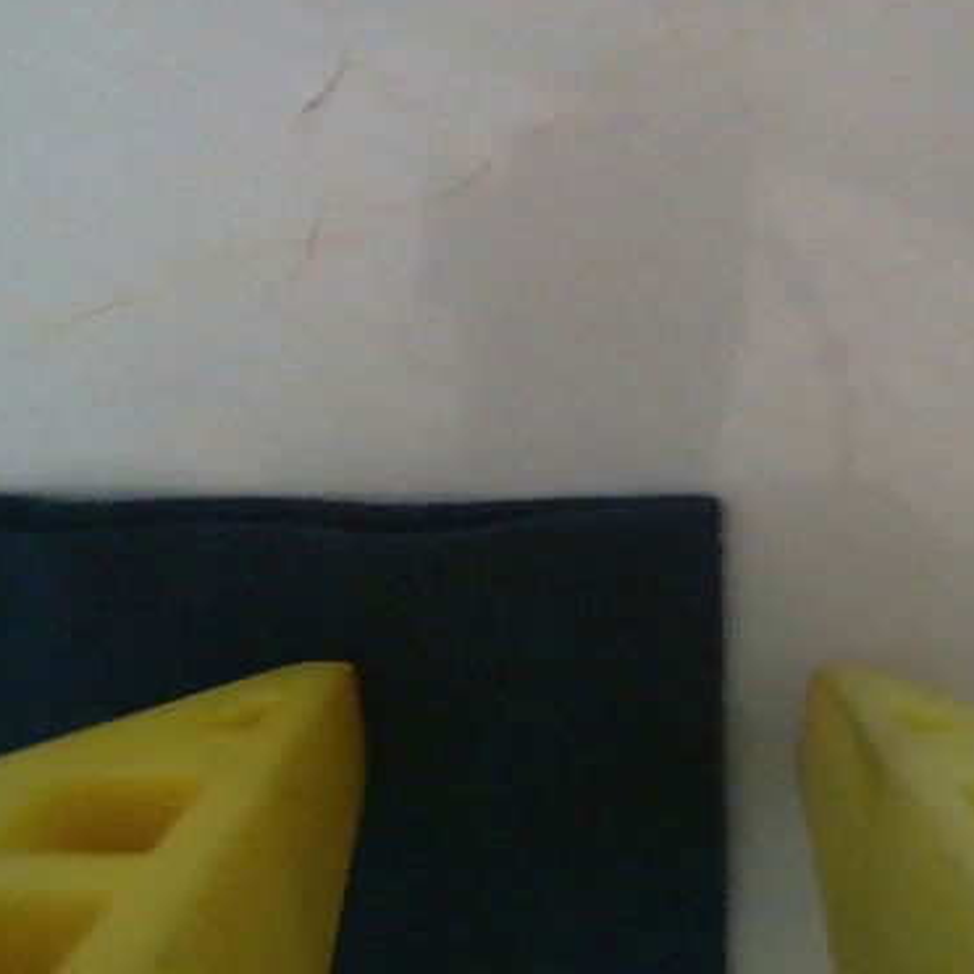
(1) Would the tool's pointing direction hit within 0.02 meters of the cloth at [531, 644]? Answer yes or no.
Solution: yes
